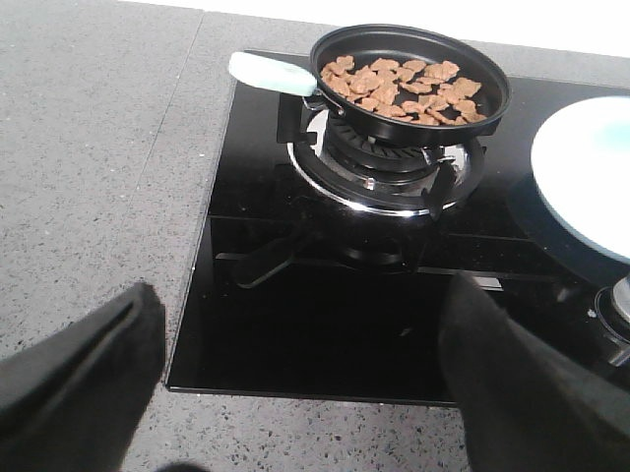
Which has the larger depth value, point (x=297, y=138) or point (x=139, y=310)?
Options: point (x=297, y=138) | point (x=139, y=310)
point (x=297, y=138)
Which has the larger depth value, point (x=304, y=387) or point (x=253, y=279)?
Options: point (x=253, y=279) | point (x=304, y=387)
point (x=253, y=279)
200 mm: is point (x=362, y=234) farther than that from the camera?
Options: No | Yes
Yes
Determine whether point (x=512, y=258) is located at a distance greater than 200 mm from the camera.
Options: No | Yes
Yes
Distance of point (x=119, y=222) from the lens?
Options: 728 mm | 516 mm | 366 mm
366 mm
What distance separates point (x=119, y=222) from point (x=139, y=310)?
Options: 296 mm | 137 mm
296 mm
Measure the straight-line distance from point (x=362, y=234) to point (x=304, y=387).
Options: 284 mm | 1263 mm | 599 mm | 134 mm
134 mm
